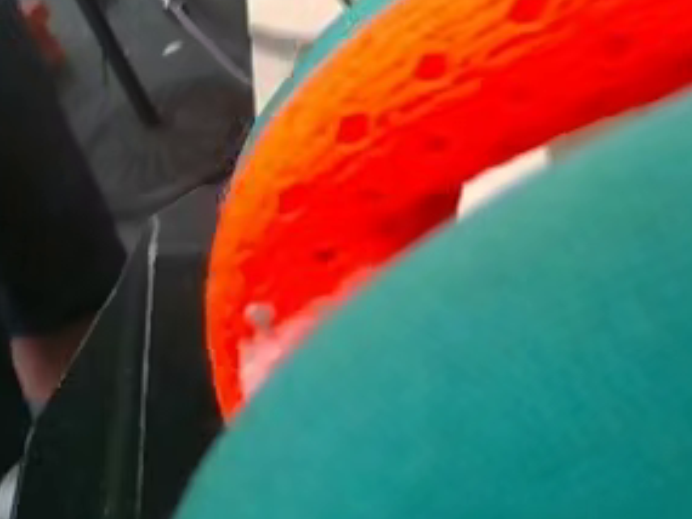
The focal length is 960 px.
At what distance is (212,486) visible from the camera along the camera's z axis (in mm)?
54

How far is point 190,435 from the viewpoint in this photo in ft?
0.220

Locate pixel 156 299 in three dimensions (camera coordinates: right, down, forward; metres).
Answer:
(-0.015, 0.003, 0.075)

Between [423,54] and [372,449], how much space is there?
2.2 cm

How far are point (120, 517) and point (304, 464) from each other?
21 millimetres

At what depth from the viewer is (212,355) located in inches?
2.55

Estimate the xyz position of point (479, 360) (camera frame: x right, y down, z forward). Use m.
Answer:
(0.006, 0.005, 0.046)

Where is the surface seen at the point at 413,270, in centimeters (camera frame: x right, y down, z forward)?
(0.4, 0.1, 5.3)

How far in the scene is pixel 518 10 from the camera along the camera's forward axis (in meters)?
0.052

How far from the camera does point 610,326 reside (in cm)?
4.5

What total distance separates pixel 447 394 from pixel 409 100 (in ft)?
0.058

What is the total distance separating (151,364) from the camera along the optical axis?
0.233 ft

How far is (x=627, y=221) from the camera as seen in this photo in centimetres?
4.6

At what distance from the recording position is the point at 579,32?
52 mm

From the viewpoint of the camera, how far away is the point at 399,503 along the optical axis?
0.045m

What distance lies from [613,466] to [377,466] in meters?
0.010
